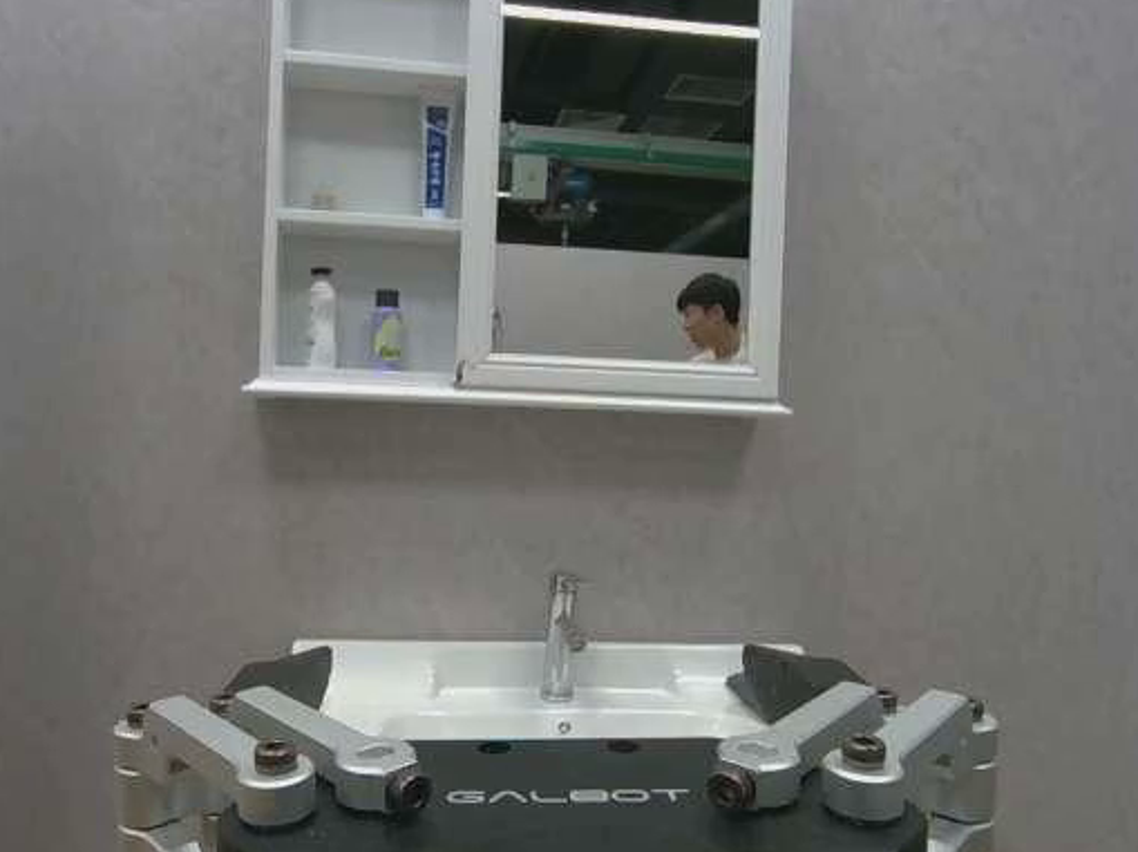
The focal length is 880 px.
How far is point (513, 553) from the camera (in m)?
1.366
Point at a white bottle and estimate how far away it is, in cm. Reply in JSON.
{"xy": [323, 294], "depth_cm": 124.9}
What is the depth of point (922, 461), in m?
1.441
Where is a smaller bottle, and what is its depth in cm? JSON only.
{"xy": [387, 325], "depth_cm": 125.9}
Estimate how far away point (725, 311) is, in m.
1.306
